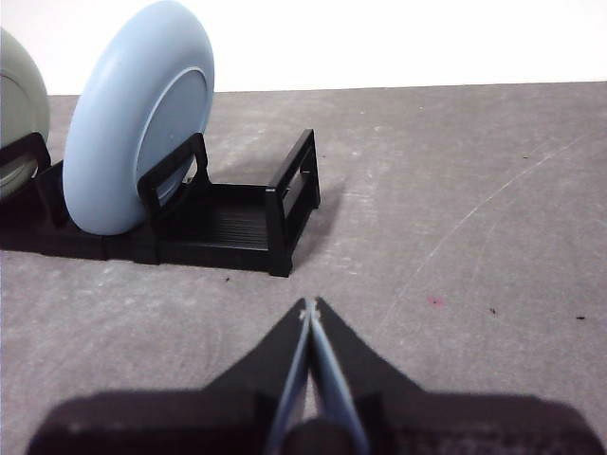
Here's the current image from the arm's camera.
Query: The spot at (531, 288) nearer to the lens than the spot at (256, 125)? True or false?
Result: true
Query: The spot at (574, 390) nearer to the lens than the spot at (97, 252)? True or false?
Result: true
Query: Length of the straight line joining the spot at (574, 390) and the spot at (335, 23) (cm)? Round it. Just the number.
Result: 66
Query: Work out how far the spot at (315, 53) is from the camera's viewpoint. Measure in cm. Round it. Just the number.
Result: 75
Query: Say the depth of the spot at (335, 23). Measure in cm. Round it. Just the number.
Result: 72
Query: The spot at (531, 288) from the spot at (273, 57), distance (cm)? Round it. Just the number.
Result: 63
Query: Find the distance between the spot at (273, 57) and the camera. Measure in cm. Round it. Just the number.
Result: 77
